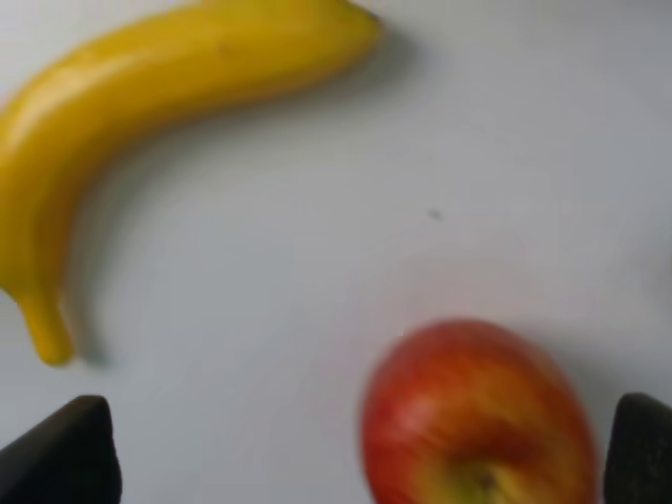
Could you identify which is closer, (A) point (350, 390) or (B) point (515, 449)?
(B) point (515, 449)

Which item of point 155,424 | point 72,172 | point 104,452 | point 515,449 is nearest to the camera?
point 104,452

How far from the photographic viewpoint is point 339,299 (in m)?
0.259

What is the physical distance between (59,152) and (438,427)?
0.525 feet

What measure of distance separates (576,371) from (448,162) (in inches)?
3.85

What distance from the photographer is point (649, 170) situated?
0.240 metres

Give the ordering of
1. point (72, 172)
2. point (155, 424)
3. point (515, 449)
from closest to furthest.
point (515, 449) → point (72, 172) → point (155, 424)

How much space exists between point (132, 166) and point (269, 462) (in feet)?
0.450

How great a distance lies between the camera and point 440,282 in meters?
0.254

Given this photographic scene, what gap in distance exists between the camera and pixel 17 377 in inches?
10.97

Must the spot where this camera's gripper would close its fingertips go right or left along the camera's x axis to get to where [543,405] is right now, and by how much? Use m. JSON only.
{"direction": "right", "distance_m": 0.058}

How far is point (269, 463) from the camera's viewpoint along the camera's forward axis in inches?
10.79

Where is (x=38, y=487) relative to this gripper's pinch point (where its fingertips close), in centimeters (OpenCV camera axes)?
(-4.7, 0.2, -2.9)

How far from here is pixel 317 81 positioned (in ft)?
0.739

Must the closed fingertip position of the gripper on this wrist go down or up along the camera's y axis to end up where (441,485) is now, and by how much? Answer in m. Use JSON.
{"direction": "down", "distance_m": 0.038}

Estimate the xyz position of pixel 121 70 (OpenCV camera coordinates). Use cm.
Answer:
(-7.2, -6.3, 21.7)

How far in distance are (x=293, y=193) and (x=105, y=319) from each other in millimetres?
98

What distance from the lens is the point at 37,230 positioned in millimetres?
238

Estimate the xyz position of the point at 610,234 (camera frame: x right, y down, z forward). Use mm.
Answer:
(106, -8, 245)

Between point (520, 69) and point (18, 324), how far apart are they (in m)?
0.231

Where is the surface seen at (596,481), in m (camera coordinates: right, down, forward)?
(0.081, 0.070, 0.198)

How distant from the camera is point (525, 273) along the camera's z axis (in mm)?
250

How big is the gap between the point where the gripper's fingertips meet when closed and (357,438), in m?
0.156

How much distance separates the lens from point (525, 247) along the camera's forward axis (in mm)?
249

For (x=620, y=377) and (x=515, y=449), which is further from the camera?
(x=620, y=377)

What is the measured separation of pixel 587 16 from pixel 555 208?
0.232 ft

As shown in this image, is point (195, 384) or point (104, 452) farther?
point (195, 384)
